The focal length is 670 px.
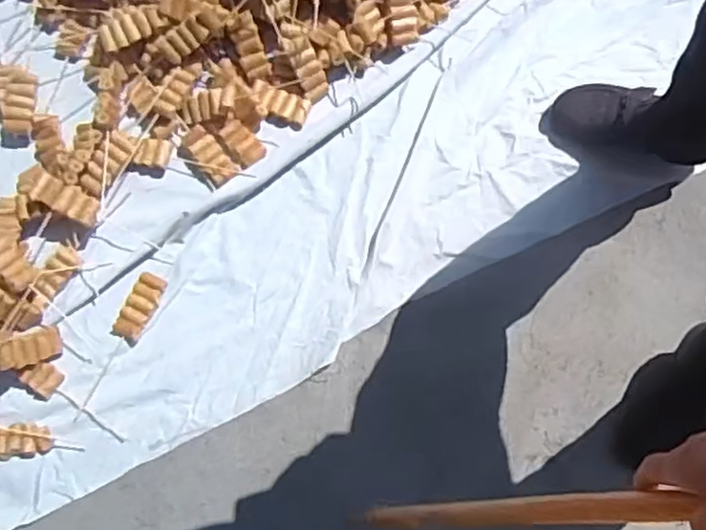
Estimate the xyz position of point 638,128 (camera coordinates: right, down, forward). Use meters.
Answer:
(0.402, -0.193, 0.970)

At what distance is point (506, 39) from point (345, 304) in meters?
0.49

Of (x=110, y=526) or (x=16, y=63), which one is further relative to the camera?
(x=16, y=63)

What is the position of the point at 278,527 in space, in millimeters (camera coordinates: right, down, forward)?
(-100, 354, 899)

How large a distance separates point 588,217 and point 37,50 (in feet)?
2.86

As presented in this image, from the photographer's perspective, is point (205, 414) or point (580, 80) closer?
point (205, 414)

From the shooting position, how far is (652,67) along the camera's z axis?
1080 millimetres

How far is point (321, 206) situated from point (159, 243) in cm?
24.3

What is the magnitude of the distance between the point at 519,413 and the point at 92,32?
85.9 cm

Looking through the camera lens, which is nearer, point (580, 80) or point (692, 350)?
point (692, 350)

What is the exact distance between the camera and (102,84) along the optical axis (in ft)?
3.20

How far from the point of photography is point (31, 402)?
0.91m

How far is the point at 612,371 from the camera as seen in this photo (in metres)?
0.97

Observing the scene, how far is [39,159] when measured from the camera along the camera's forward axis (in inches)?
38.39

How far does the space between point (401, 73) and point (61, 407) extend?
0.70m

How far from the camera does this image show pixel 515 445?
0.94 m

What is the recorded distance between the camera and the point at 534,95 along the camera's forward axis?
1.06 metres

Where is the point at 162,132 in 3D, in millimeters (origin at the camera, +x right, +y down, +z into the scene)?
(-285, -199, 1000)

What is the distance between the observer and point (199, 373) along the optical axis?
0.94 m

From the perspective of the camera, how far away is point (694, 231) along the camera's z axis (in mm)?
1030

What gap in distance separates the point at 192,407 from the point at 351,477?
0.790 ft
